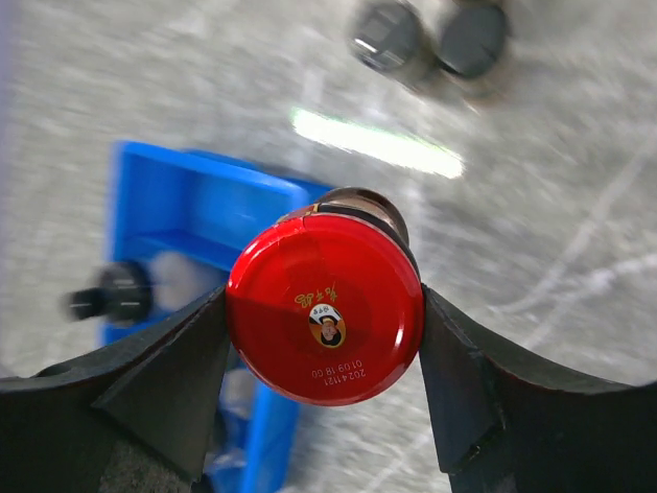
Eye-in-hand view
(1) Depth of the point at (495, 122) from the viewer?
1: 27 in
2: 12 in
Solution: 2
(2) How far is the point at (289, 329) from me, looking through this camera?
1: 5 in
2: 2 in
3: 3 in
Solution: 1
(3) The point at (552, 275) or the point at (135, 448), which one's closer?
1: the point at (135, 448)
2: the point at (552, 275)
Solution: 1
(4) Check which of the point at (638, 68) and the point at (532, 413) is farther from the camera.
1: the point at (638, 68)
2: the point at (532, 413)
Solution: 1
